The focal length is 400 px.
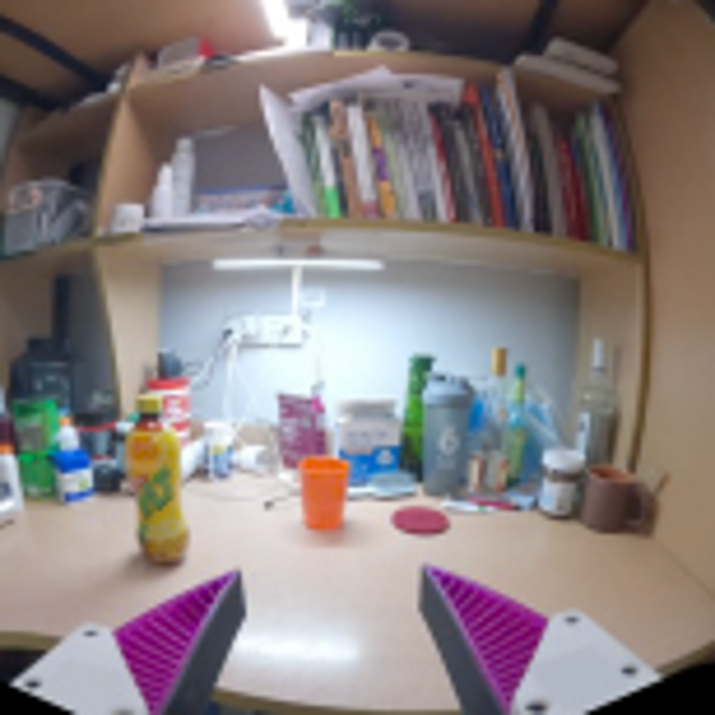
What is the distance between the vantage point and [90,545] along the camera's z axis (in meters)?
0.416

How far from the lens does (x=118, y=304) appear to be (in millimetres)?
712

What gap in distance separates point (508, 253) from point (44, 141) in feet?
3.732

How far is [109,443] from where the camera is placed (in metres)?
0.684

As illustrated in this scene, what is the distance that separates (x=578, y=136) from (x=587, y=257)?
0.876 ft

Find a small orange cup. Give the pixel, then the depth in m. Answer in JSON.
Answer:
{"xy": [322, 489], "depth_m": 0.544}

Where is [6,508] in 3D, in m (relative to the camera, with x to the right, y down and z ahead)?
(-0.530, 0.205, 0.403)

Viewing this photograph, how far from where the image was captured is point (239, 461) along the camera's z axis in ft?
2.632

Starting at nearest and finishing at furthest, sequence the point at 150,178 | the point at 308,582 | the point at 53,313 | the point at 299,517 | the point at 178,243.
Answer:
the point at 308,582 < the point at 299,517 < the point at 178,243 < the point at 150,178 < the point at 53,313

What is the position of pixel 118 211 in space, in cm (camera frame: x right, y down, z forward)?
(-41.2, -27.6, 59.3)

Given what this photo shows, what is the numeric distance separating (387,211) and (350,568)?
0.536m

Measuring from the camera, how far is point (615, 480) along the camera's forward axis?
1.923ft

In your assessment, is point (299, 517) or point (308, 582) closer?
point (308, 582)

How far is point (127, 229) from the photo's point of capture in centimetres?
60.4

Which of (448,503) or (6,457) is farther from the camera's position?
(448,503)

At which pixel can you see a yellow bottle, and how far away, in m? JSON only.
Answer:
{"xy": [155, 489], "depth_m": 0.415}

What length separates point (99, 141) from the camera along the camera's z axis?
0.801 meters

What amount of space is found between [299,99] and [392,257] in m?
0.378

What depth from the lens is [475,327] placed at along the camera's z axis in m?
1.009
